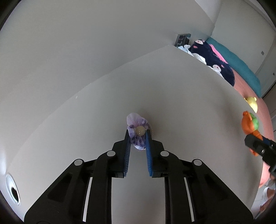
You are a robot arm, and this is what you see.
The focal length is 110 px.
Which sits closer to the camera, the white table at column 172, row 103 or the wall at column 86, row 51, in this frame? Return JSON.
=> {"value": "wall"}
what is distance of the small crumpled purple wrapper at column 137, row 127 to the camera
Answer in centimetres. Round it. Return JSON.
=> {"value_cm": 12}
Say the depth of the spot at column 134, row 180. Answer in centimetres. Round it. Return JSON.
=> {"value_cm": 10}
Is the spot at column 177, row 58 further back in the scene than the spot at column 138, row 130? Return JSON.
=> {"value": true}
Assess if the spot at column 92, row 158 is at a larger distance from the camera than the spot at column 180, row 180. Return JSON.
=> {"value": true}
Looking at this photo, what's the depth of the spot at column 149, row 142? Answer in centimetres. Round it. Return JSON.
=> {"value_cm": 9}
